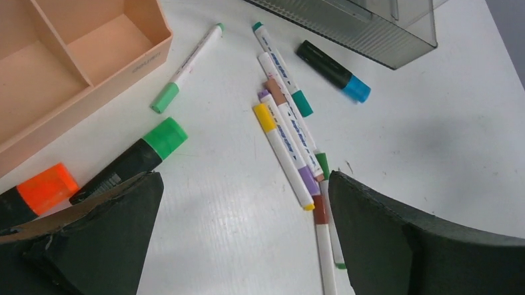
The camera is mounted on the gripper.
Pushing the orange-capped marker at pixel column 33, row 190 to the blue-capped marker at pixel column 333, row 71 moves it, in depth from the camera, farther
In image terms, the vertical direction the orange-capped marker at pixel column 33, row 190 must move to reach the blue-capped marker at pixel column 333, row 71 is up.
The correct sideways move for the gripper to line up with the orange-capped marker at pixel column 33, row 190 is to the left.
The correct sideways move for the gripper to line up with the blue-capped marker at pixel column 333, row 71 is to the right.
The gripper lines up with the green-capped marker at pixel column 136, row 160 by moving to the left.
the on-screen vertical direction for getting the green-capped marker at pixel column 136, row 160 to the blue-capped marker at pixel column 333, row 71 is up
